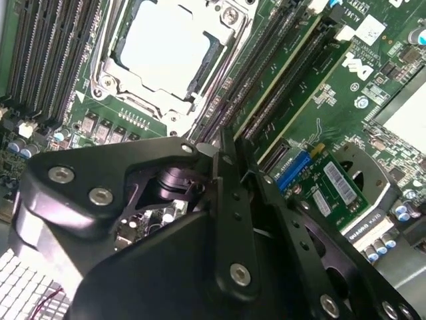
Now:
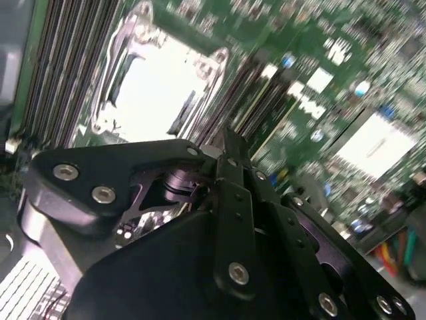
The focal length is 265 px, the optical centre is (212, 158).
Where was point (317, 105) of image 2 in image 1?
[364, 62]
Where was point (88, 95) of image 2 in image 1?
[87, 51]
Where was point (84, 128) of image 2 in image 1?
[83, 94]
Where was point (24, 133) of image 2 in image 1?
[11, 99]
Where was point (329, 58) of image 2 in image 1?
[383, 1]
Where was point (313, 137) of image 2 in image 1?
[356, 104]
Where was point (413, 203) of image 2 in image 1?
out of view
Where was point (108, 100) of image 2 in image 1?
[111, 57]
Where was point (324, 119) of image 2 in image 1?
[371, 82]
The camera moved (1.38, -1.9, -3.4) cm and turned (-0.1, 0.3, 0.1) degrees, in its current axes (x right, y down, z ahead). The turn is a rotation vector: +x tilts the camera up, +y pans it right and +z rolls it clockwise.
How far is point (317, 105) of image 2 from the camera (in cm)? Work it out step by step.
In image 1: (364, 62)
Lens distortion: small
With the camera's turn undone = (364, 62) rotated by (0.1, -0.3, -0.1) degrees = (362, 62)
Shift in x = 362 - 317 = 45 px
Pixels from centre = 362 - 212 = 150 px
Depth = (focal length * move right - pixels from centre * move ahead) / shift = (265 * 1.38 - 150 * (-3.4)) / 45 = (365.7 - (-510)) / 45 = 875.7 / 45 = 19.5 cm
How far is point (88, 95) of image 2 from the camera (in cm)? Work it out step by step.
In image 1: (87, 51)
Lens distortion: small
With the camera's turn undone = (87, 51) rotated by (0.1, -0.3, -0.1) degrees = (85, 50)
Shift in y = 50 - 95 = -45 px
Pixels from centre = 50 - 158 = -108 px
Depth = (focal length * move down - pixels from centre * move ahead) / shift = (265 * (-1.9) - (-108) * (-3.4)) / (-45) = (-503.5 - 367.2) / (-45) = -870.7 / (-45) = 19.3 cm
